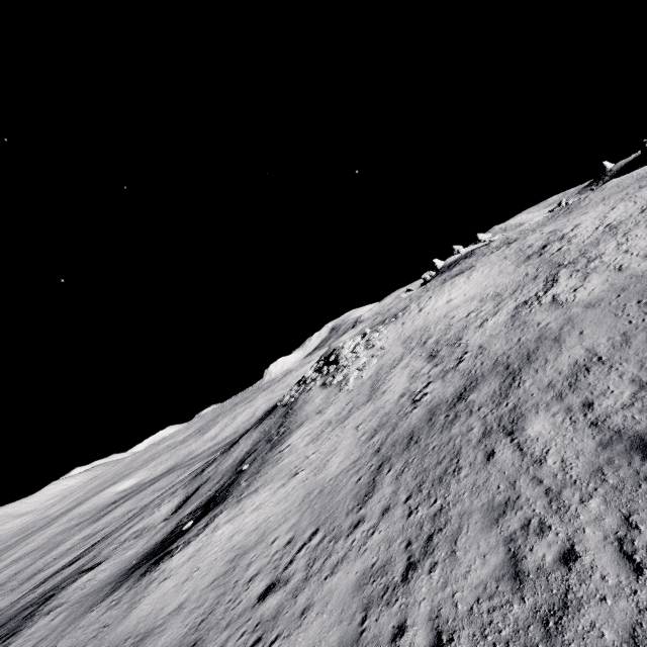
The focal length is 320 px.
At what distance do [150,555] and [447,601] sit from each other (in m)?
21.1

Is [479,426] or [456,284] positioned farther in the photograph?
[456,284]

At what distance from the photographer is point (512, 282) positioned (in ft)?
83.2

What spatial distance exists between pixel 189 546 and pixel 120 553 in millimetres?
12292

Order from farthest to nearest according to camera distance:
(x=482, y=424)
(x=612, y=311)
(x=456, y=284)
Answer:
(x=456, y=284), (x=612, y=311), (x=482, y=424)

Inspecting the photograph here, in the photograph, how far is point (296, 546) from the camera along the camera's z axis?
12758 millimetres

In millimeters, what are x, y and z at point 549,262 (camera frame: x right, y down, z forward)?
(17155, -4644, 24562)

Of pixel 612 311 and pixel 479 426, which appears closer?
pixel 479 426

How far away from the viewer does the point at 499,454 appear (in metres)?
10.8

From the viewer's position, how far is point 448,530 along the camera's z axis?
9.27 metres

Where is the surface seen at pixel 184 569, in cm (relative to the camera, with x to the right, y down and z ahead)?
(-676, 1197, 1573)

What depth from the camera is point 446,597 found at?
7.55m

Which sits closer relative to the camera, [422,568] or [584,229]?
[422,568]

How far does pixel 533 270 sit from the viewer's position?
2500 cm

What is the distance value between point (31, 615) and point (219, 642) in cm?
2299

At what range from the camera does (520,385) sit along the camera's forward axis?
44.1ft

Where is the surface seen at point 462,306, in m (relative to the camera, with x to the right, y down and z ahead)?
(11.49, -1.38, 26.73)

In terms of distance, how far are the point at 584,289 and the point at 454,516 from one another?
1488 centimetres

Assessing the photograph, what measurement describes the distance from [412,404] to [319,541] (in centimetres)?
839

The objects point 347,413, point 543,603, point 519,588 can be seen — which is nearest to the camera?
point 543,603

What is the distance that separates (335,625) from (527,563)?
17.0ft

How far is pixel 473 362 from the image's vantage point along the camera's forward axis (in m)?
17.8

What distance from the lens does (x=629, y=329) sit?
12430 mm
